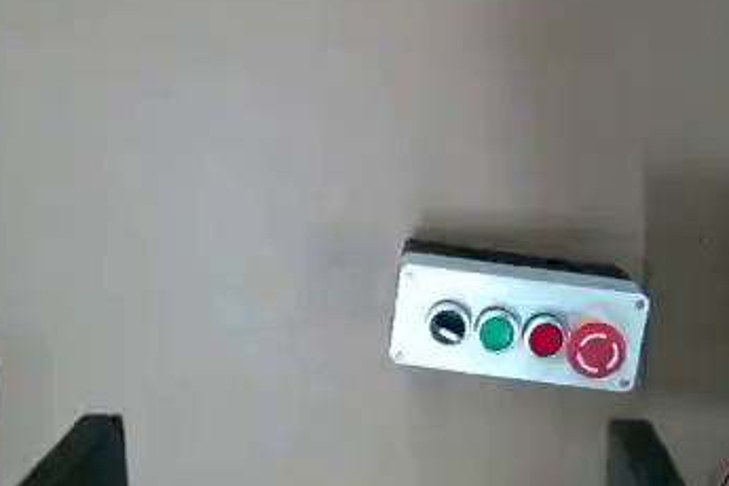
Q: How much is the width of the red mushroom stop button seen at (596,349)? Tell me briefly.
A: 0.038 m or so.
